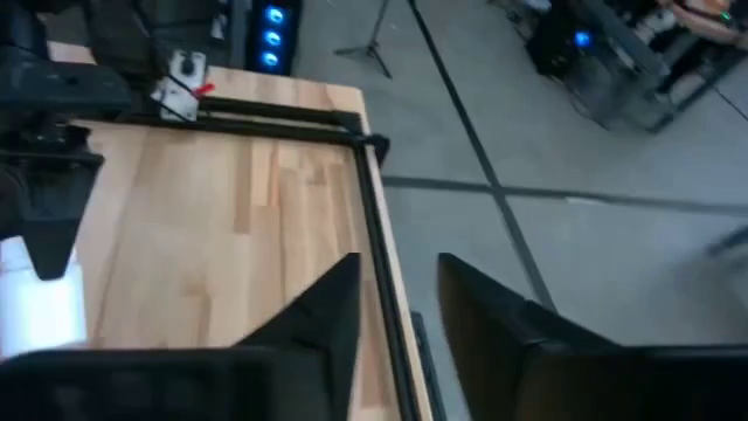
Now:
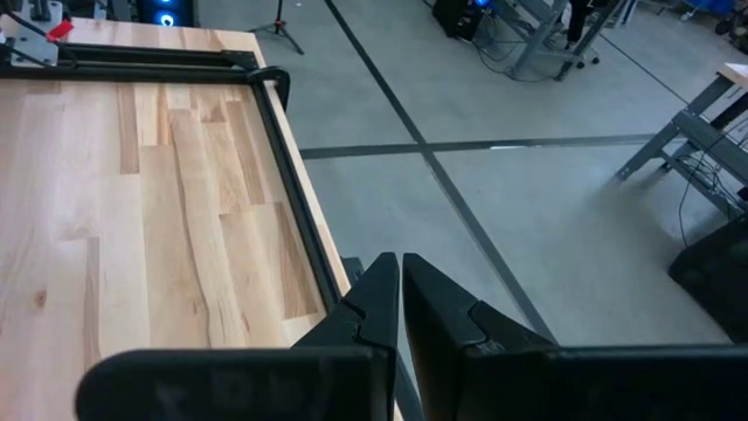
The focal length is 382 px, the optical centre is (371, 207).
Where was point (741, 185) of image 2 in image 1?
out of view
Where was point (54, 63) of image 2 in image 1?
[194, 118]
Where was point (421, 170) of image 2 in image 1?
[491, 214]
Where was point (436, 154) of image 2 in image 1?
[508, 200]
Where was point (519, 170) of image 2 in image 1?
[594, 228]
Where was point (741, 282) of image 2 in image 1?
out of view
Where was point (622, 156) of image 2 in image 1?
[713, 227]
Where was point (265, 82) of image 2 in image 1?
[367, 147]
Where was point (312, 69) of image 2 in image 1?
[397, 95]
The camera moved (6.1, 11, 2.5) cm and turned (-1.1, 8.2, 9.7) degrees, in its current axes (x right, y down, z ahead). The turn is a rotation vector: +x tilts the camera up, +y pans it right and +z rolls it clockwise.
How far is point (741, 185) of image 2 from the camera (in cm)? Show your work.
In image 1: out of view, so can't triangulate
Depth by eye ≈ 240.6 cm
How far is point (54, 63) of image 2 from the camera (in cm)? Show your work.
In image 1: (194, 118)
Lens distortion: small
Corrected for the turn = (194, 118) rotated by (1.1, -8.2, -9.7) degrees = (107, 141)
Disparity in y = 141 - 63 = 78 px
Pixels from centre = 141 - 207 = -66 px
Depth = (focal length · move down - pixels from centre · move ahead) / disparity = (382 · 11 - (-66) · 2.5) / 78 = (4202 - (-165)) / 78 = 4367 / 78 = 56.0 cm
